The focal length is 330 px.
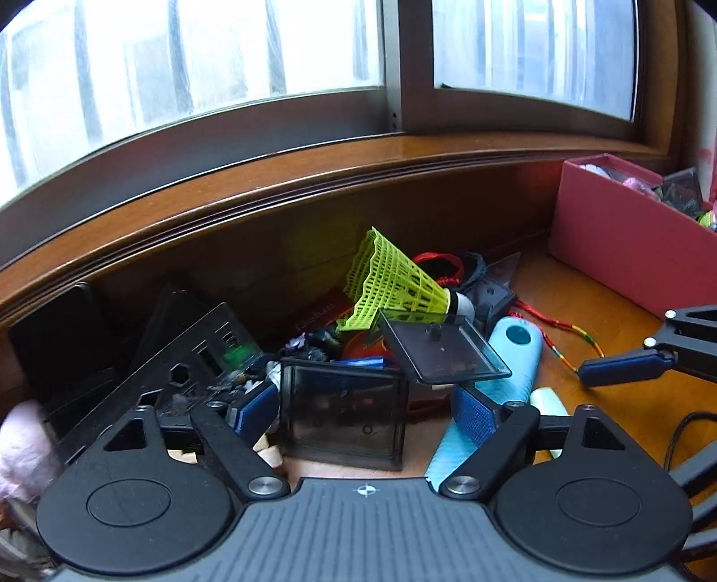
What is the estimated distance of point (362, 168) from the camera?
20.4 cm

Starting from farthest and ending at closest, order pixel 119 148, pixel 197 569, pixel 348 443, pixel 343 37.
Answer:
pixel 343 37 → pixel 119 148 → pixel 348 443 → pixel 197 569

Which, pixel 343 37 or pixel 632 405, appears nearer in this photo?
pixel 632 405

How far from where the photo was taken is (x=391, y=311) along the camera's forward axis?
175 millimetres

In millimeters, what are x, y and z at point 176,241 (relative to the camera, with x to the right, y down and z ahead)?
(-103, -35, 159)

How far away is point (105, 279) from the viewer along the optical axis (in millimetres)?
144

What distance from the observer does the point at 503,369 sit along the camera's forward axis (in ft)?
0.54

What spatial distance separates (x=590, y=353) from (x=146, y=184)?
38.8 centimetres

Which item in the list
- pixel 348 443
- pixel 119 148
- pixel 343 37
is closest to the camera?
pixel 348 443

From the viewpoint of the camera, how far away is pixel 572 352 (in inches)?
7.82

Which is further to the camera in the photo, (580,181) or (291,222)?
(580,181)

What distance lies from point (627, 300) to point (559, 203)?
110 mm

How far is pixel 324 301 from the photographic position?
22.9 centimetres

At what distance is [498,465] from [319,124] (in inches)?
12.81

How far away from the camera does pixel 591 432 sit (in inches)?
2.95

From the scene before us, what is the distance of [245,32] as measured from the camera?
279 mm

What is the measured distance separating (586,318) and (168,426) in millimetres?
273

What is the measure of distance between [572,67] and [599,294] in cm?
69.0

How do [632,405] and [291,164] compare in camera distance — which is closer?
[632,405]

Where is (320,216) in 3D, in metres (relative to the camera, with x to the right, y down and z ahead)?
(-0.028, -0.054, 0.196)

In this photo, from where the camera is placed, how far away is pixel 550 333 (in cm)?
21.4

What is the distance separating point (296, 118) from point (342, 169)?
134mm

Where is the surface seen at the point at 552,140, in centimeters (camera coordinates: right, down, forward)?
(22.9, -20.5, 33.0)
